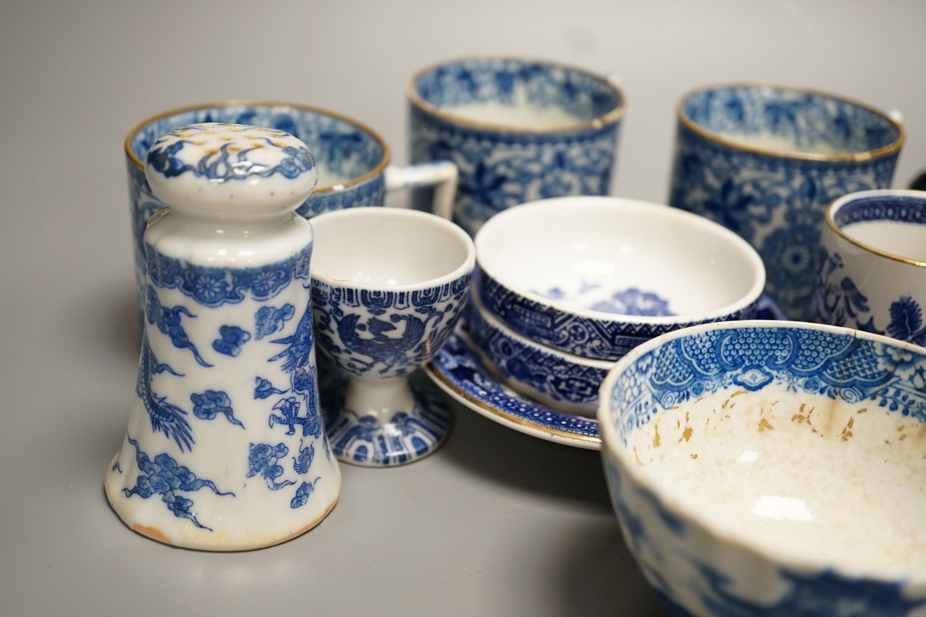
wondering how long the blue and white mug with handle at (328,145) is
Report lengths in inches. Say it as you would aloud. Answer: Four inches
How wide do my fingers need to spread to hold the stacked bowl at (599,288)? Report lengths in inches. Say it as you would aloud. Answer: Four inches
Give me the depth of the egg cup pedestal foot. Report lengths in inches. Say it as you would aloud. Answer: Eighteen inches
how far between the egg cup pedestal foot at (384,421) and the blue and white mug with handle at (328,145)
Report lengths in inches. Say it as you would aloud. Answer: Four inches
